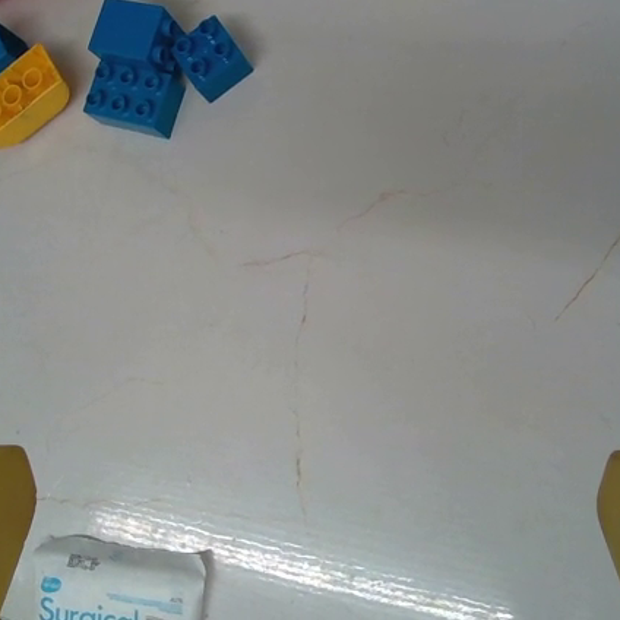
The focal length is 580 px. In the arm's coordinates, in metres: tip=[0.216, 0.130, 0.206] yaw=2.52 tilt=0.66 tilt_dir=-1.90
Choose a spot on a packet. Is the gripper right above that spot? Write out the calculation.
Packet: at (122, 594)
Going straight down, the gripper lands at: (401, 402)
Gap right in the picture ≈ -0.144 m
Gap up in the picture ≈ -0.099 m
Picture right, in the arm's axes = (cos(yaw), sin(yaw)) = (cos(2.52), sin(2.52)) = (-0.813, 0.582)
Picture up, in the arm's axes = (-sin(yaw), cos(yaw)) = (-0.582, -0.813)
Move = gap right × picture right + gap up × picture up = -0.144 × (-0.813, 0.582) + (-0.099) × (-0.582, -0.813) = (0.175, -0.003) m
Goal = tip + move = (0.216, 0.130) + (0.175, -0.003) = (0.391, 0.127) m
Length of the move = √(0.175² + (-0.003)²) = 0.175 m
Lined up (within 0.02 m)? 0.175 ≥ 0.02, so no
